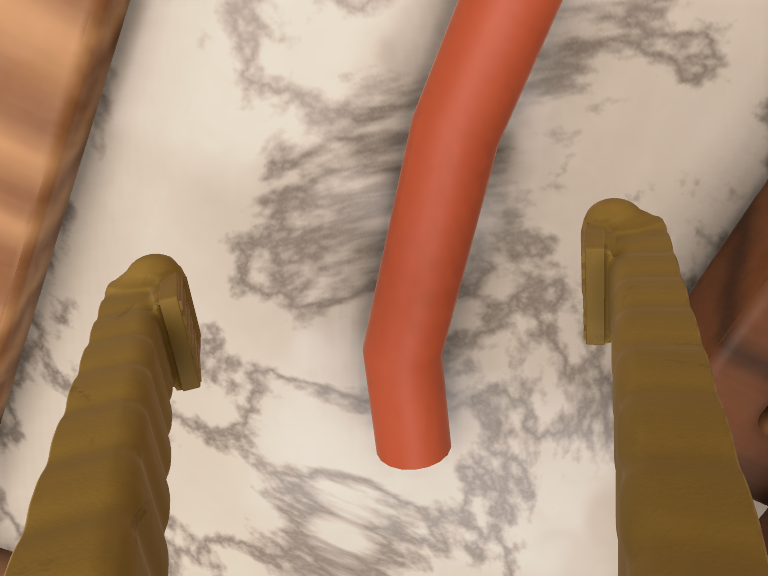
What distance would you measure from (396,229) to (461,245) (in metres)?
0.033

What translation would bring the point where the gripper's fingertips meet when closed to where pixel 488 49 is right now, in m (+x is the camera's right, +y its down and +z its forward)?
(0.045, -0.100, 0.040)

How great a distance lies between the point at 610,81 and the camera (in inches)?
12.56

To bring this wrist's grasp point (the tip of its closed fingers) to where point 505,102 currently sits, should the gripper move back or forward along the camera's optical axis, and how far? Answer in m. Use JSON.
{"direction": "forward", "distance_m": 0.052}

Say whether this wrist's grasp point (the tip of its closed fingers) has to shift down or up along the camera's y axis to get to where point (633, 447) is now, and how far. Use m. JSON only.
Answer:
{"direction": "down", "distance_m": 0.030}

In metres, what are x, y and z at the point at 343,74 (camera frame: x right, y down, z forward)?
(-0.020, -0.108, 0.318)

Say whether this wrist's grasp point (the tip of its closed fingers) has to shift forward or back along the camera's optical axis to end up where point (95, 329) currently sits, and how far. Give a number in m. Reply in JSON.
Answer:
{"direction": "back", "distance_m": 0.053}

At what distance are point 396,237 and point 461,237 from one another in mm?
32

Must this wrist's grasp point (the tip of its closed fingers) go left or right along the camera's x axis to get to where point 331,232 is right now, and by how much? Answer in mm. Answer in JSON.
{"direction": "left", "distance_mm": 29}

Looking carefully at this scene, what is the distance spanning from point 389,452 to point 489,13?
0.746ft

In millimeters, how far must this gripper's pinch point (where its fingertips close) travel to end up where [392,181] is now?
116

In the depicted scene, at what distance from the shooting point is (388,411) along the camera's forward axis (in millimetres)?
339

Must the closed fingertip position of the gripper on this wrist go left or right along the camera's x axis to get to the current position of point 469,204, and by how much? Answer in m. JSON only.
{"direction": "right", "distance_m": 0.041}

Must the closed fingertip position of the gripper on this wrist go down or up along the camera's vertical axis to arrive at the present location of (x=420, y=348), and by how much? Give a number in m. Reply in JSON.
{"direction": "down", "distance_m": 0.035}

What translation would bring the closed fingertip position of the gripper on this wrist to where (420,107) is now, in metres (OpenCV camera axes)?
(0.017, -0.081, 0.062)

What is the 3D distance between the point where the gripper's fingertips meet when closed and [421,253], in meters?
0.075

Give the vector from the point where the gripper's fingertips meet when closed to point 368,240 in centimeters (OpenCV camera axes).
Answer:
(-0.9, -2.3, 11.5)

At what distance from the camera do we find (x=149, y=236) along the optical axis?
348 millimetres

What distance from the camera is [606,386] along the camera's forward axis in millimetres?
379

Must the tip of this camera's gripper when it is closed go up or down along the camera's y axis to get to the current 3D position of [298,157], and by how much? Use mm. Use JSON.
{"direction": "up", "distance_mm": 65}
